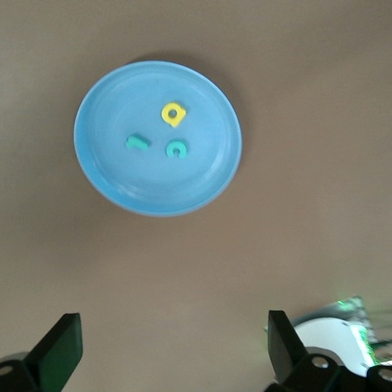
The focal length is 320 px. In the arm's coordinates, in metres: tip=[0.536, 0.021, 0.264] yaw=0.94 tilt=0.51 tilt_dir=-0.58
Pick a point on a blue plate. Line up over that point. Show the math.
Blue plate: pixel (109, 175)
Going straight down, the gripper lands at: (179, 127)
Offset right in the picture: about -0.094 m
Offset up in the picture: about -0.058 m
Picture right, in the arm's axes = (cos(yaw), sin(yaw)) = (cos(0.94), sin(0.94)) = (0.590, 0.808)
Picture up, in the arm's axes = (-sin(yaw), cos(yaw)) = (-0.808, 0.590)
Move = offset right * picture right + offset up * picture up = -0.094 * (0.590, 0.808) + (-0.058) * (-0.808, 0.590) = (-0.009, -0.110) m
New position = tip + move = (0.536, 0.021) + (-0.009, -0.110) = (0.527, -0.089) m
Distance to move = sqrt((-0.009)^2 + (-0.110)^2) = 0.110 m
Already lined up (within 0.02 m)? 0.110 >= 0.02, so no
